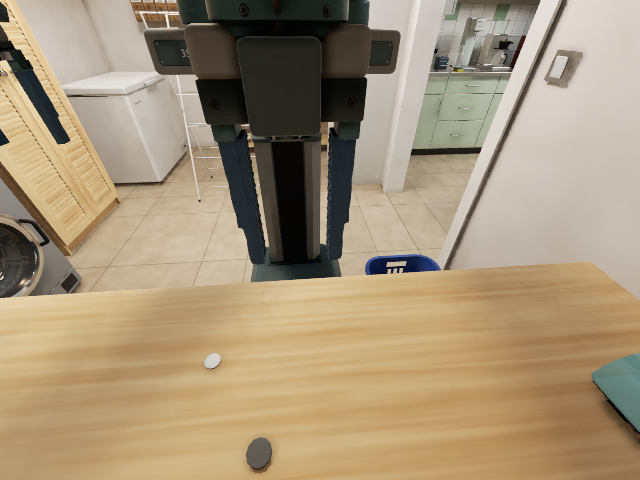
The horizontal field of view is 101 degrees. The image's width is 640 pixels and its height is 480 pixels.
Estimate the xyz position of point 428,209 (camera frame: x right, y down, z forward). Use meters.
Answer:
(0.946, -0.266, 2.299)

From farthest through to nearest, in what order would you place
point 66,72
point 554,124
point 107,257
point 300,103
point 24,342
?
1. point 66,72
2. point 107,257
3. point 554,124
4. point 24,342
5. point 300,103

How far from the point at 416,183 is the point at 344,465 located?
270.4cm

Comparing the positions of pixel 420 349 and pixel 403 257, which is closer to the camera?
pixel 420 349

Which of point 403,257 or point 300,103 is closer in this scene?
point 300,103

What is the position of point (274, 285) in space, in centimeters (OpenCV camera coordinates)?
(-8.1, 8.1, 47.0)

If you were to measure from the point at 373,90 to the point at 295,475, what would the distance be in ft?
7.87

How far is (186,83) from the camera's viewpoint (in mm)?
2997

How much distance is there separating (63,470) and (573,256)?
3.974 feet

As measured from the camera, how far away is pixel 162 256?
1.81m

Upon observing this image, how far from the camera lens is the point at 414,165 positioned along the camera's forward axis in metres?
3.02

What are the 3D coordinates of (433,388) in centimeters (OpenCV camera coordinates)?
(14.6, 19.1, 33.8)

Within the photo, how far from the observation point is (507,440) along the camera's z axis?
29.7cm

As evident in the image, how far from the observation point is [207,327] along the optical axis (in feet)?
1.32

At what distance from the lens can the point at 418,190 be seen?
2.56 meters

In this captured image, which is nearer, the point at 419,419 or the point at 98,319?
the point at 419,419

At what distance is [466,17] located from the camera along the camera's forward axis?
285.0cm

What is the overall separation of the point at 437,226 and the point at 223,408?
6.882ft

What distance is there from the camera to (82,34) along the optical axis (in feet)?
8.18

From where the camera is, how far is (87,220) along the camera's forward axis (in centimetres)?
193.7

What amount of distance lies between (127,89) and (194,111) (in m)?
1.12

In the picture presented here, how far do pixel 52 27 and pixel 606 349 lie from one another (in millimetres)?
3716

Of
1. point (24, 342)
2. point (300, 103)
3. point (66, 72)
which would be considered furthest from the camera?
point (66, 72)
